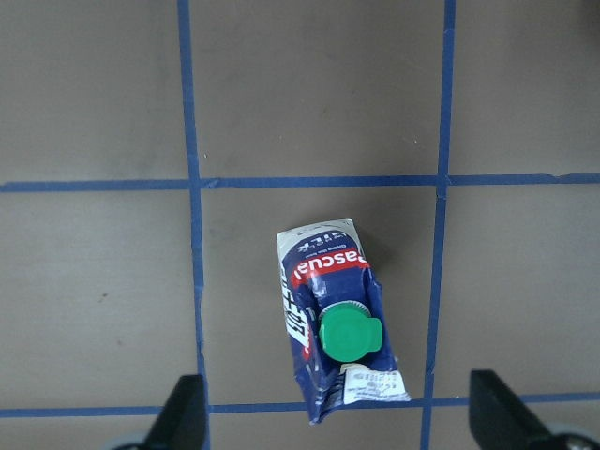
The camera is separated from the green cap at pixel [351, 333] by 24cm.
The breadth of the green cap at pixel [351, 333] is about 3cm.
